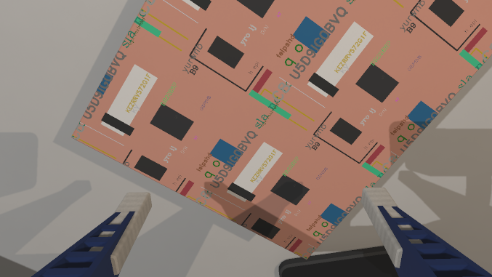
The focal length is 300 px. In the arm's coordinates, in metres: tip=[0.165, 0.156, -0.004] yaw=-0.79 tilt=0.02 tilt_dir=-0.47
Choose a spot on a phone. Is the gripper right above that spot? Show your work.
Phone: at (341, 273)
Where the gripper would land: (255, 150)
Gap right in the picture ≈ 0.074 m
Gap up in the picture ≈ -0.150 m
Picture right, in the arm's axes = (cos(yaw), sin(yaw)) = (cos(-0.79), sin(-0.79)) = (0.704, -0.710)
Picture up, in the arm's axes = (-sin(yaw), cos(yaw)) = (0.710, 0.704)
Move = gap right × picture right + gap up × picture up = 0.074 × (0.704, -0.710) + (-0.150) × (0.710, 0.704) = (-0.054, -0.158) m
Goal = tip + move = (0.165, 0.156) + (-0.054, -0.158) = (0.111, -0.002) m
Length of the move = √((-0.054)² + (-0.158)²) = 0.167 m
Lined up (within 0.02 m)? 0.167 ≥ 0.02, so no
